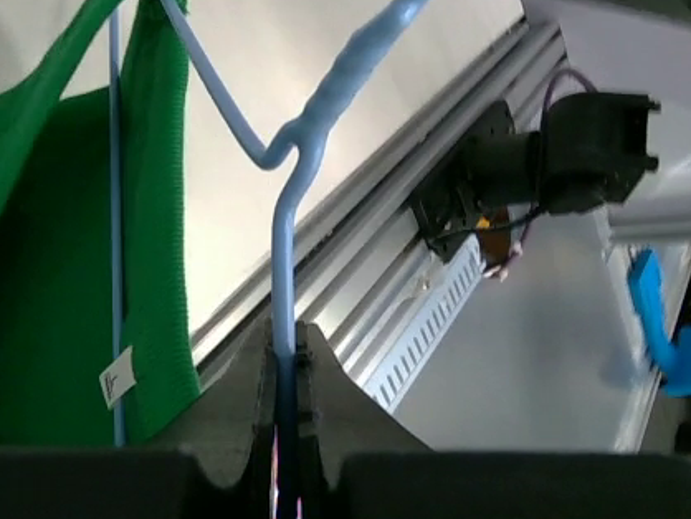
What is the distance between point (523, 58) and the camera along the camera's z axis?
70.7 cm

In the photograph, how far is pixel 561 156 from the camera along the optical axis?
503mm

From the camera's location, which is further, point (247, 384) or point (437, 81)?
point (437, 81)

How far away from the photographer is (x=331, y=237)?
17.78 inches

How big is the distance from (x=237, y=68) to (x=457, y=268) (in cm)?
27.7

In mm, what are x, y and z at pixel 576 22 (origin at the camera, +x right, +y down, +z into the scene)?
(274, -283, 780)

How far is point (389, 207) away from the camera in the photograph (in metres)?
0.499

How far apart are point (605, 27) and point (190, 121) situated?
0.598 m

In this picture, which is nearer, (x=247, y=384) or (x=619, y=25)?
(x=247, y=384)

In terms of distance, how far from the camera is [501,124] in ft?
2.108

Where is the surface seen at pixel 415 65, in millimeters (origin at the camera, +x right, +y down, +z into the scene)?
(59, -165, 548)

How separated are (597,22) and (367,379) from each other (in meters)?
0.546

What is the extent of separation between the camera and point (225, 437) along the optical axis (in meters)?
0.078

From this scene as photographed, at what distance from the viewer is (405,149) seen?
525mm

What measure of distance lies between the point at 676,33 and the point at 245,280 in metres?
0.609

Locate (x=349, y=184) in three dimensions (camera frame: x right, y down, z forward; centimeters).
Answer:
(0.2, -5.4, 46.7)

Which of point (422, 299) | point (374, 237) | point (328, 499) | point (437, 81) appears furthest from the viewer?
point (437, 81)

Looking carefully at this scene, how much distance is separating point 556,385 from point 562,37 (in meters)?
0.418

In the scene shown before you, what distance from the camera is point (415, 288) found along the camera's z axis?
521 mm

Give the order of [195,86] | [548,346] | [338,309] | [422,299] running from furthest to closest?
[548,346]
[422,299]
[338,309]
[195,86]

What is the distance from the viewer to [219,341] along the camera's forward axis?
14.55 inches

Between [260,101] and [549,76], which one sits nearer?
[260,101]

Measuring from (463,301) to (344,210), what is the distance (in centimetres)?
17.3
